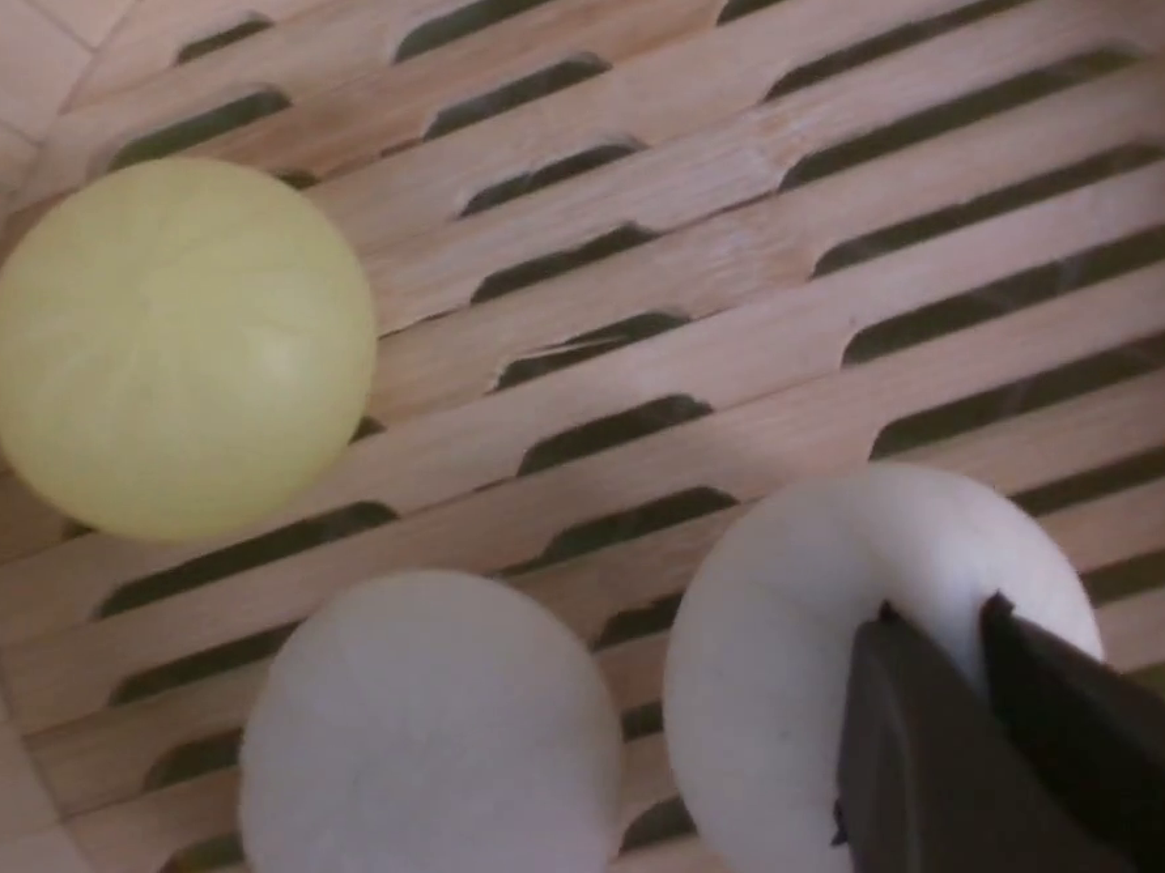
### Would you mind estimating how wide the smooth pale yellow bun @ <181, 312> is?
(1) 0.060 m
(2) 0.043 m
(1)

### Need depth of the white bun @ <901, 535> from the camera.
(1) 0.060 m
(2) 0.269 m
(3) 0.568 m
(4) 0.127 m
(4)

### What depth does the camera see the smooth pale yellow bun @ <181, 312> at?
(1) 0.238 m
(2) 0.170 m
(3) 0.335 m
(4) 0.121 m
(2)

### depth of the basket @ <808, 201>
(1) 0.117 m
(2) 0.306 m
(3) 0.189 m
(3)

